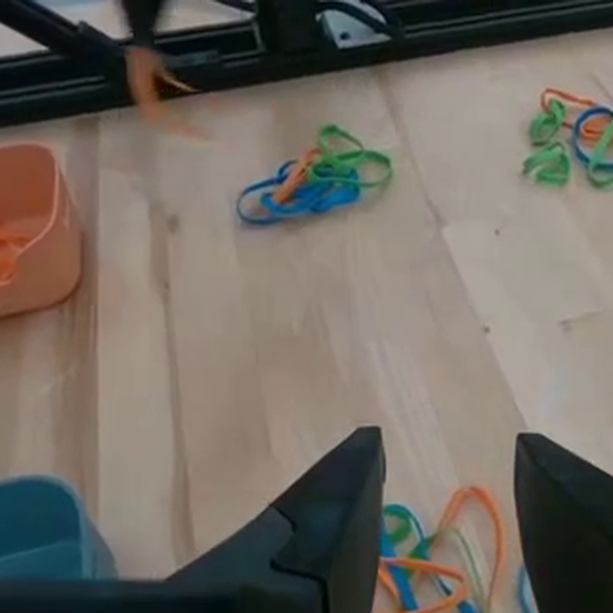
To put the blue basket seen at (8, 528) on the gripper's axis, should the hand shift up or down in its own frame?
Down
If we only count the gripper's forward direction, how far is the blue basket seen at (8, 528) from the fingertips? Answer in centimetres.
14.3 cm
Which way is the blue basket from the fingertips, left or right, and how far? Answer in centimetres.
Left: 19.2 cm
